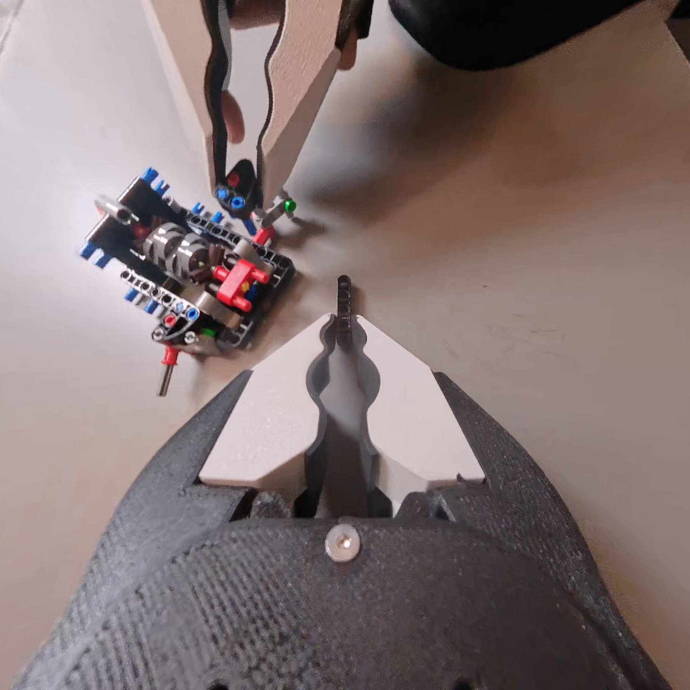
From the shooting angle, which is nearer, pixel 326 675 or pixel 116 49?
pixel 326 675

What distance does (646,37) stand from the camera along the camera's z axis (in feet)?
0.625

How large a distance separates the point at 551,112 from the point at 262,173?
0.189 meters

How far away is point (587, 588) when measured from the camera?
48mm

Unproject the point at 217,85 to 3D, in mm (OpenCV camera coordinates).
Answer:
(-50, -102, 113)

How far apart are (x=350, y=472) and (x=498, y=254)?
5.54 inches

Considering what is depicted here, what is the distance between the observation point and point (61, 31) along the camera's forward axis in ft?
0.776

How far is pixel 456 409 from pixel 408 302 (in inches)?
3.41

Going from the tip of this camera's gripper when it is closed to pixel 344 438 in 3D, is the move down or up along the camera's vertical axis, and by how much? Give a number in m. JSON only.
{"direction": "down", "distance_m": 0.061}

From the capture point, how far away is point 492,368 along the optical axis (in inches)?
5.75

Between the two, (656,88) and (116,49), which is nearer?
(656,88)

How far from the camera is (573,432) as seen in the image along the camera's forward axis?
0.136m

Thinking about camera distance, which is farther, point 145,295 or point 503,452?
point 145,295

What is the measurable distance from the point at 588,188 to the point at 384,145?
12.2 centimetres

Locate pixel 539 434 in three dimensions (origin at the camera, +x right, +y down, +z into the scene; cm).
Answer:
(9.2, 4.2, 13.7)

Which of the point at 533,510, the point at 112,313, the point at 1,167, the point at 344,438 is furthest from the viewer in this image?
the point at 1,167

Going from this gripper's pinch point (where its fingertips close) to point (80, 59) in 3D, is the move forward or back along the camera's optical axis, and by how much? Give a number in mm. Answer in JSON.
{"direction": "forward", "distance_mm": 74}

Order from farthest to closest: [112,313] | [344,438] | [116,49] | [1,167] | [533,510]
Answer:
[116,49], [1,167], [112,313], [344,438], [533,510]

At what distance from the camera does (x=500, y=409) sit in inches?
5.54

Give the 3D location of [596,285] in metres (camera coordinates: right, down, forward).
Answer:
(0.133, -0.031, 0.152)

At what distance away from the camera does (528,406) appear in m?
0.140

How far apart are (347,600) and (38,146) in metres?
0.327

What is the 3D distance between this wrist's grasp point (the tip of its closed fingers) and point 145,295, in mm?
120

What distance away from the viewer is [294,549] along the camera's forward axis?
49mm

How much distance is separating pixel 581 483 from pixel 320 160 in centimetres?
22.5

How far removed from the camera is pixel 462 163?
17.8 cm

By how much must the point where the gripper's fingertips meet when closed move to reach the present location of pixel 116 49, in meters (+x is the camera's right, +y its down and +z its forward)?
(-0.179, -0.217, 0.074)
